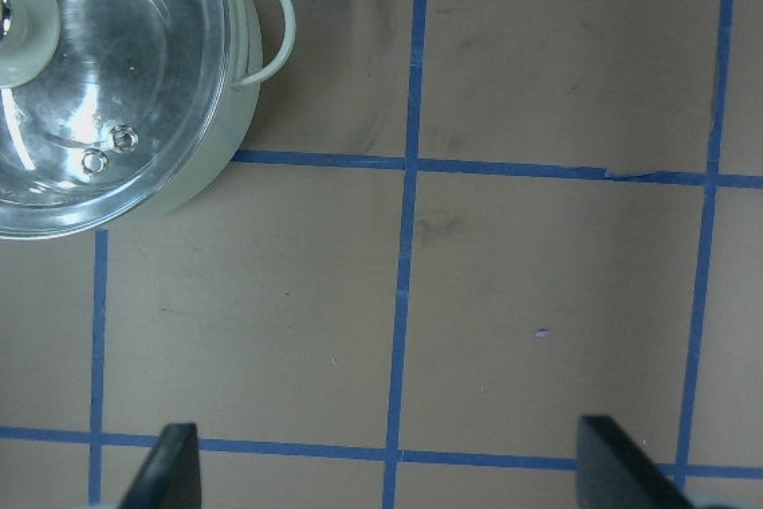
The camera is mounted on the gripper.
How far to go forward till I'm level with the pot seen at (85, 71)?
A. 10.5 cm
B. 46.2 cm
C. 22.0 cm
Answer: C.
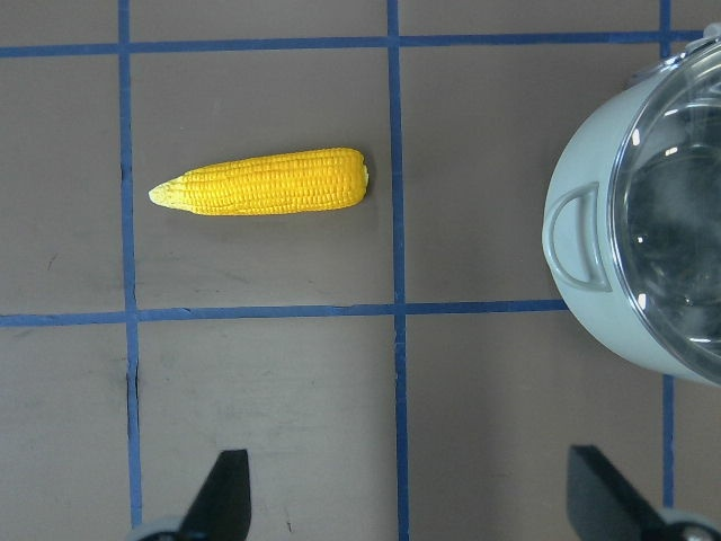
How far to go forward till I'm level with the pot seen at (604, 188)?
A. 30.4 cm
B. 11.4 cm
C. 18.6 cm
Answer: C.
